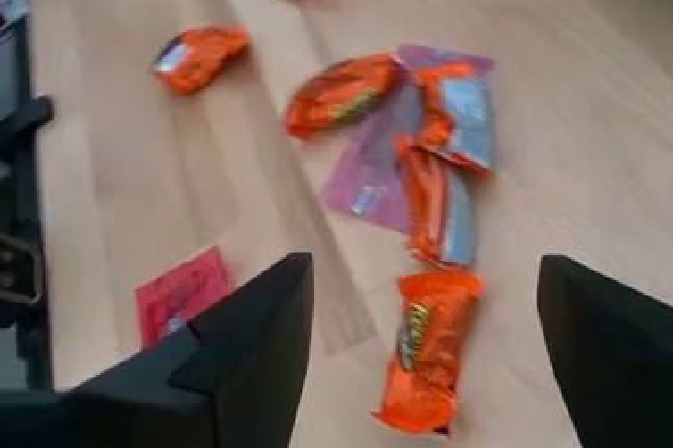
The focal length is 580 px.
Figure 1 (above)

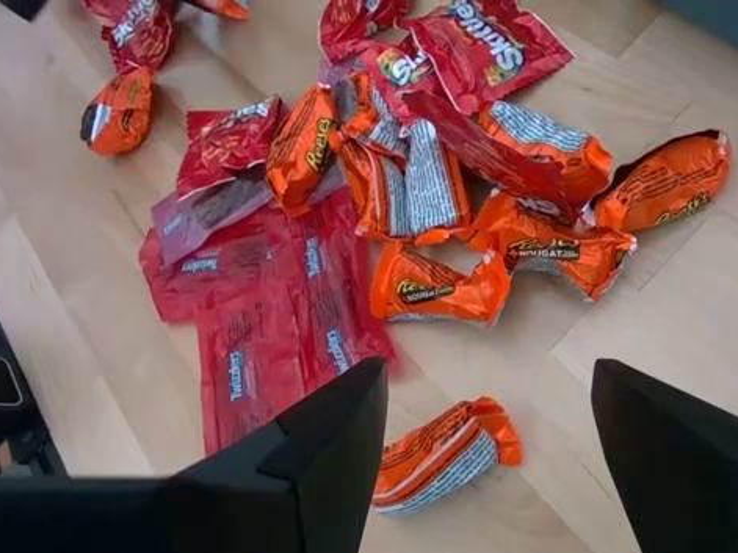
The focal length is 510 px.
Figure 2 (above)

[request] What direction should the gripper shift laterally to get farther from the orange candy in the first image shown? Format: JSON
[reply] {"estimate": "right"}
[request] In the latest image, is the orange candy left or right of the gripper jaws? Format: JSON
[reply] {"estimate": "left"}
